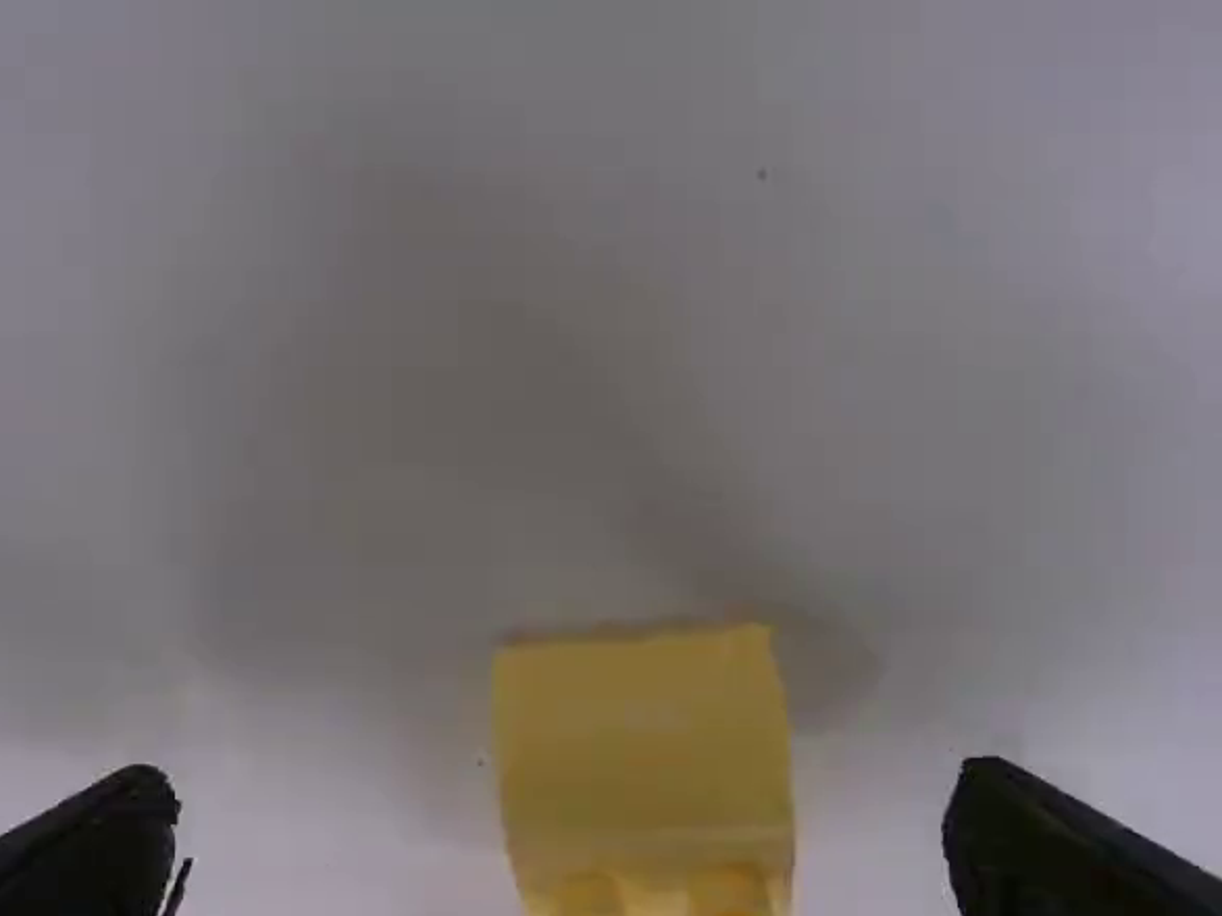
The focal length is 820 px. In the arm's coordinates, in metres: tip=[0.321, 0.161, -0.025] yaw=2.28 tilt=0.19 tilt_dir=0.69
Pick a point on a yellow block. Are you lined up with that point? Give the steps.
Yellow block: at (638, 744)
Spot straight below the gripper: (566, 808)
Error right in the image: about 0.008 m
Error up in the image: about 0.011 m
Image right, in the arm's axes = (cos(yaw), sin(yaw)) = (cos(2.28), sin(2.28)) = (-0.651, 0.759)
Image up, in the arm's axes = (-sin(yaw), cos(yaw)) = (-0.759, -0.651)
Move = error right * image right + error up * image up = 0.008 * (-0.651, 0.759) + 0.011 * (-0.759, -0.651) = (-0.014, -0.001) m
Goal = tip + move = (0.321, 0.161) + (-0.014, -0.001) = (0.307, 0.160) m
Distance to move = sqrt((-0.014)^2 + (-0.001)^2) = 0.014 m
Lined up (within 0.02 m)? 0.014 < 0.02, so yes
